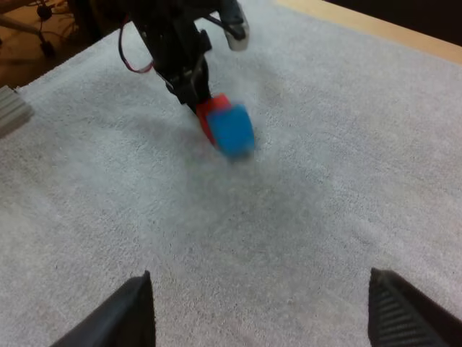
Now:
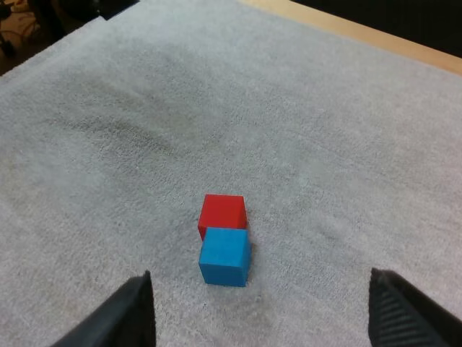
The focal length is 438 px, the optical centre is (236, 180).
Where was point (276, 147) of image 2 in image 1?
[310, 149]
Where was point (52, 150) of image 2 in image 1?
[90, 147]
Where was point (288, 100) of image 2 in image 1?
[323, 102]
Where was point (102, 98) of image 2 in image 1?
[139, 98]
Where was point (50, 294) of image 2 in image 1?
[86, 288]
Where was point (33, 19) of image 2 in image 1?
[72, 20]
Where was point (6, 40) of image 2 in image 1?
[46, 40]
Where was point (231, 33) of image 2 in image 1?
[266, 34]
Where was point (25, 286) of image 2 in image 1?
[62, 279]
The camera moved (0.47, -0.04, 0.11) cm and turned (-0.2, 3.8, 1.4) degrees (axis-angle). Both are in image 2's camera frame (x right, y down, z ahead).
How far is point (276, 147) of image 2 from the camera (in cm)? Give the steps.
Match in image 1: (310, 149)
Lens distortion: small
Corrected for the turn = (310, 149) rotated by (0.2, -3.8, -1.4) degrees = (280, 146)
Disparity in x = 280 - 276 = 4 px, too small to triangulate
Depth by eye ≈ 52.2 cm
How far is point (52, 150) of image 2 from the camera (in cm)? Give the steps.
Match in image 1: (90, 147)
Lens distortion: small
Corrected for the turn = (90, 147) rotated by (0.2, -3.8, -1.4) degrees = (56, 149)
Disparity in x = 56 - 52 = 4 px, too small to triangulate
Depth by eye ≈ 55.5 cm
